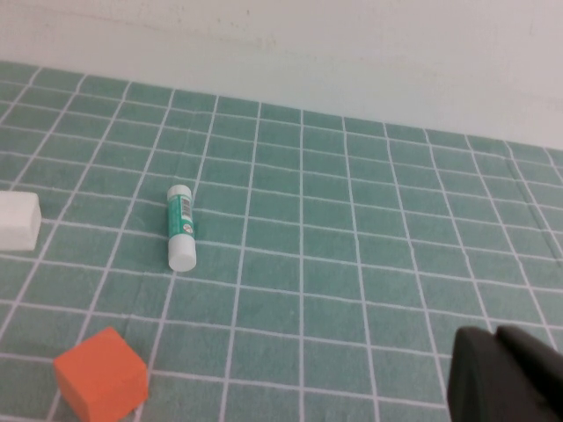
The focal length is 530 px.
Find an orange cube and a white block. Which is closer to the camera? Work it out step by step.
Orange cube: pixel (99, 376), depth ≈ 29.3 cm
White block: pixel (18, 220), depth ≈ 38.6 cm
Depths: 29.3 < 38.6
Closer to the camera: orange cube
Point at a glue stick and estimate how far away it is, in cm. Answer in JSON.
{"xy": [180, 228], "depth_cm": 41.9}
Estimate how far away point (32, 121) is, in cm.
53.2
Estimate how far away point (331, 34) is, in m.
0.585
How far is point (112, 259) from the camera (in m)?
0.408
